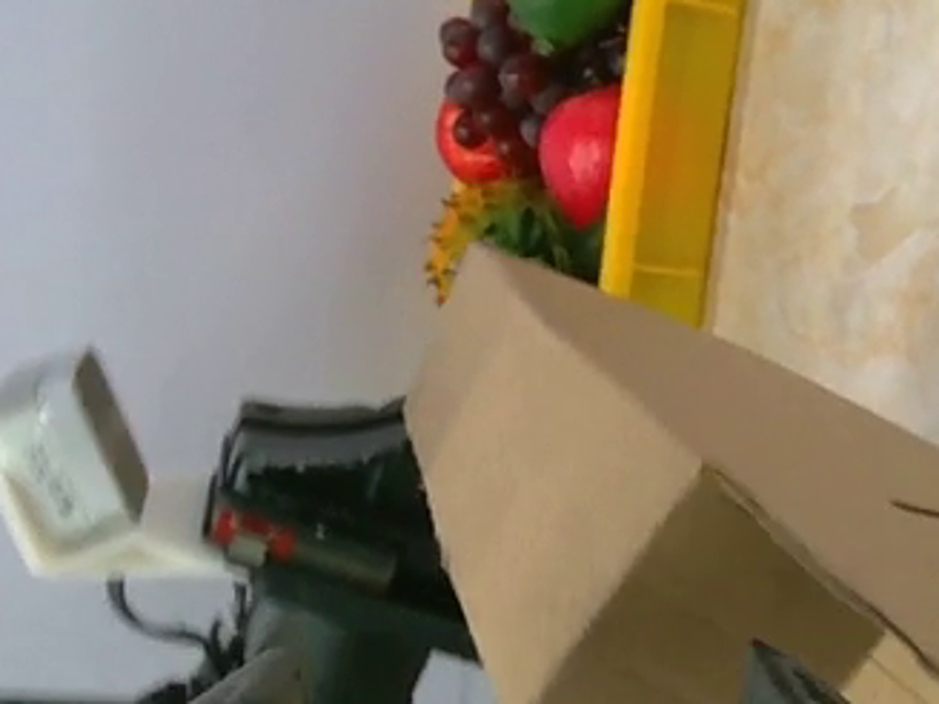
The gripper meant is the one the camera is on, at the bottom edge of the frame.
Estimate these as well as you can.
- Looking at the image, does the box @ x=657, y=502 sit to the right of the end effector? Return a boolean.
- true
- fingertips to the box @ x=657, y=502, forward component along the tool axis only in mm?
- 19 mm
